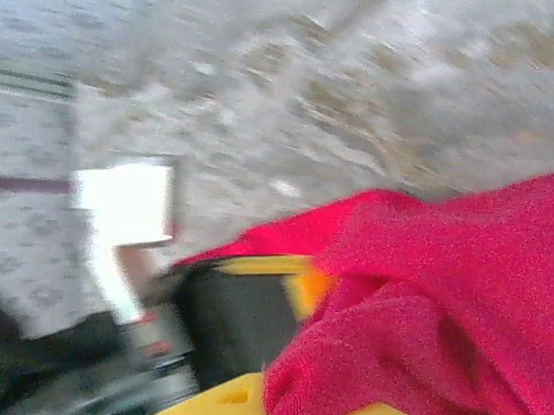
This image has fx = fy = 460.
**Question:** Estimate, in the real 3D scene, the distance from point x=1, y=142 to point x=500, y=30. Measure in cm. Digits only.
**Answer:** 71.9

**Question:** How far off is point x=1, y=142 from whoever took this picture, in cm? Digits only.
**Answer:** 72.3

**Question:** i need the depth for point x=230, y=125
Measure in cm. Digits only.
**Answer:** 47.1

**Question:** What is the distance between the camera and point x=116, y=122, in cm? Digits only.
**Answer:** 63.5

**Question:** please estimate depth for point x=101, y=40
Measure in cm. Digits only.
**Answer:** 67.6

